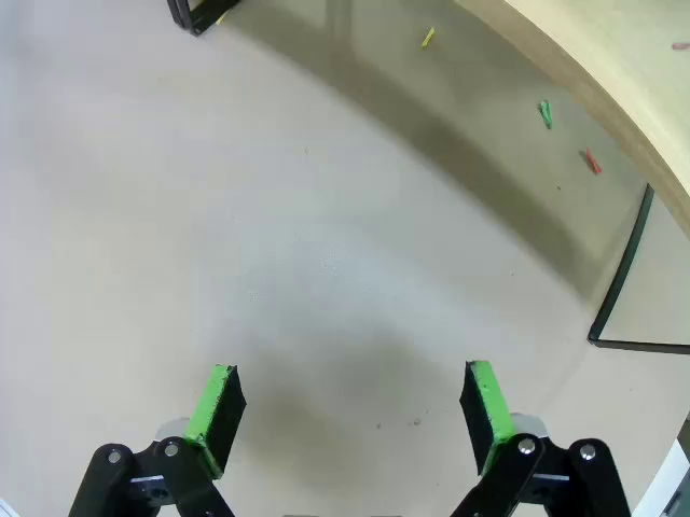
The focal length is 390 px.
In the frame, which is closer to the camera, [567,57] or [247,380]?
[567,57]

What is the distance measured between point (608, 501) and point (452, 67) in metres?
0.29

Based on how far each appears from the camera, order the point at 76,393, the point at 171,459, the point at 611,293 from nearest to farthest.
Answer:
the point at 171,459
the point at 76,393
the point at 611,293

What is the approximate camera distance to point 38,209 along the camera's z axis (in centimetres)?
22.3

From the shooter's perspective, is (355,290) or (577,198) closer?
(355,290)

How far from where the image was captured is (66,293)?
0.22 metres

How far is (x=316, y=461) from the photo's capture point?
233 mm

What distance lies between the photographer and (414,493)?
23.9 centimetres

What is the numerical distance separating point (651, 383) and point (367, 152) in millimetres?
327

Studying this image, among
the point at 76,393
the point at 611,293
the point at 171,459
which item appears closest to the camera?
the point at 171,459

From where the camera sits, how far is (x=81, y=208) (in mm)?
228

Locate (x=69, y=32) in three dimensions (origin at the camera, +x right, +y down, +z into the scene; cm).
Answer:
(-24.0, -20.4, 23.4)

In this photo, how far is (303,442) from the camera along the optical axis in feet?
0.77

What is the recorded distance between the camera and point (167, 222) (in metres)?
0.23

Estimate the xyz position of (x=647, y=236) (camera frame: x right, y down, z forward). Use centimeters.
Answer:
(27.5, -2.8, 27.9)

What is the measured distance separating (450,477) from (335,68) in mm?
304

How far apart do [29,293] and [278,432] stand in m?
0.21

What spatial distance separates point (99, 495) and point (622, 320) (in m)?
0.35

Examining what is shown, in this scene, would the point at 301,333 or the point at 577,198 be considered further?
the point at 577,198

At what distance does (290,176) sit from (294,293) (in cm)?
7.6

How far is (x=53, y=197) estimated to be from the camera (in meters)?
0.23

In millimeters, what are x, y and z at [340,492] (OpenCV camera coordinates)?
(-3, 152, 233)

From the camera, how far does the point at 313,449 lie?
23.4 centimetres
